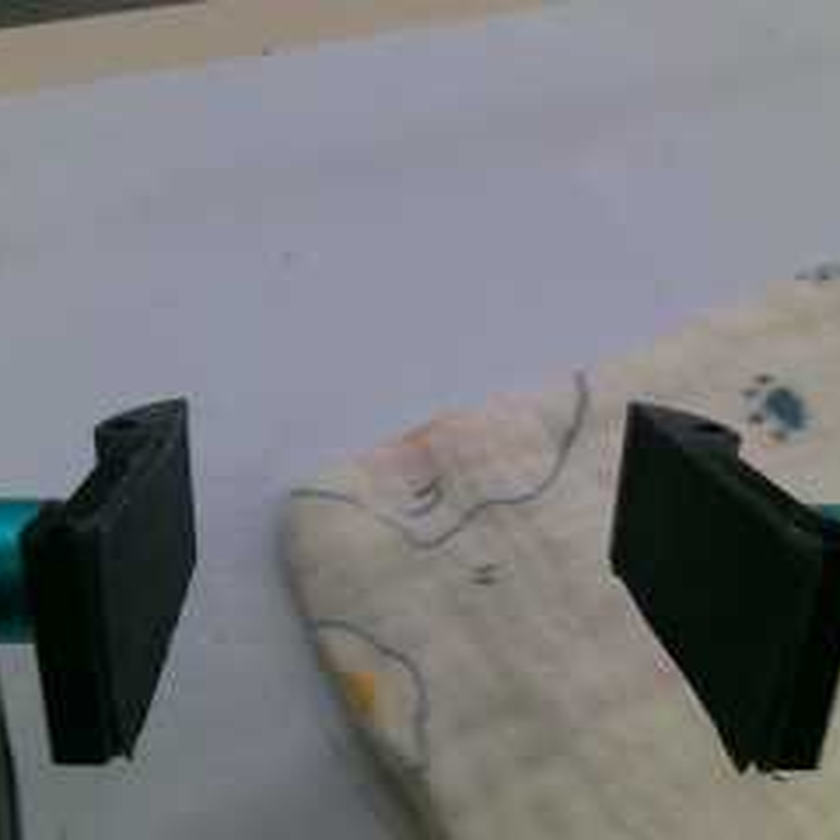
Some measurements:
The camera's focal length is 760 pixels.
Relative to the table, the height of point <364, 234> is 0.000 metres.
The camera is 0.132 metres above the table.
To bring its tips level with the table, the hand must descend 0.037 metres.
